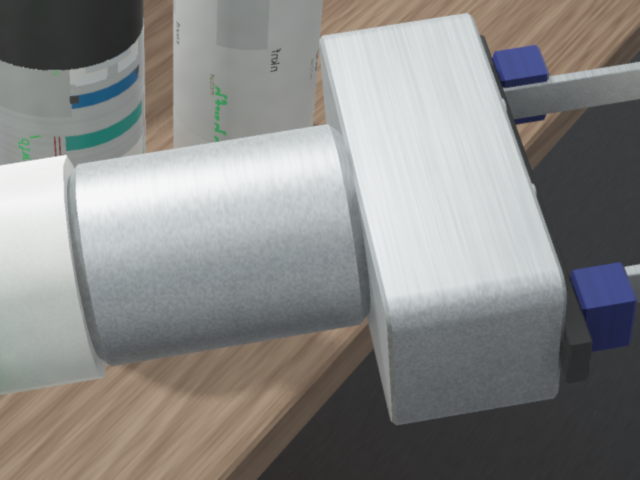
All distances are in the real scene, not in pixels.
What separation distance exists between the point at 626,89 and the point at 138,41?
26.4 centimetres

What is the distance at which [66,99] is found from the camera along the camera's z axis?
2.078ft

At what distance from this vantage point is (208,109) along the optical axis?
761mm

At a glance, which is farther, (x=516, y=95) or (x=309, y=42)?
(x=309, y=42)

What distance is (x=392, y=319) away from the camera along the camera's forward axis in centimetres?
36.8

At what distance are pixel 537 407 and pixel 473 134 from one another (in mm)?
1343

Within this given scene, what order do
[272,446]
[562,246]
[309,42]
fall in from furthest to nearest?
[562,246]
[309,42]
[272,446]

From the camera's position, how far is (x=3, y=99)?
63.9cm

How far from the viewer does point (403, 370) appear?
383mm

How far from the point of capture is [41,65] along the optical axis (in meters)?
0.621

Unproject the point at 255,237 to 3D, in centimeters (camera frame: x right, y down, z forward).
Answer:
(-1.7, -0.1, 39.1)

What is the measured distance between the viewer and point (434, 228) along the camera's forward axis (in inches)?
15.10

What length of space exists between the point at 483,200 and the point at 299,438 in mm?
1287

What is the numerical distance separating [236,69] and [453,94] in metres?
0.336

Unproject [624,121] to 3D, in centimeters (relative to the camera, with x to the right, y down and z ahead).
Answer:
(44.2, -17.2, 214.6)

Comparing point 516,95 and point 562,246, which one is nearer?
point 516,95

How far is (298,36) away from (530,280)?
39.0 centimetres

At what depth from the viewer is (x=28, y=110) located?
637 millimetres

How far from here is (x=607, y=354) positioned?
5.857 ft

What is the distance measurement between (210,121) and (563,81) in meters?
0.346

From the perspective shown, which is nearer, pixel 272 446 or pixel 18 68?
pixel 18 68

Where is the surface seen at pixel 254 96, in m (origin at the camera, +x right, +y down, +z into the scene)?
(-0.033, -0.073, 0.750)

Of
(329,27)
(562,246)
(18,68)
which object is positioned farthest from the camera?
(562,246)
